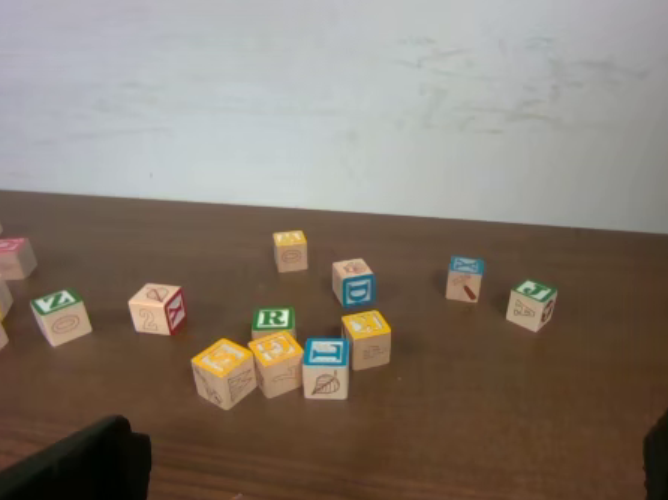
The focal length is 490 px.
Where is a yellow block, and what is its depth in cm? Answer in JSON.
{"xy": [367, 324], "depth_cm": 36.9}
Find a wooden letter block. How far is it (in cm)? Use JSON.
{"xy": [158, 304], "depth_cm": 38.7}
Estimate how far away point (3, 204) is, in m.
0.632
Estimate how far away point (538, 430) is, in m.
0.322
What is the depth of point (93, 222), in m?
0.589
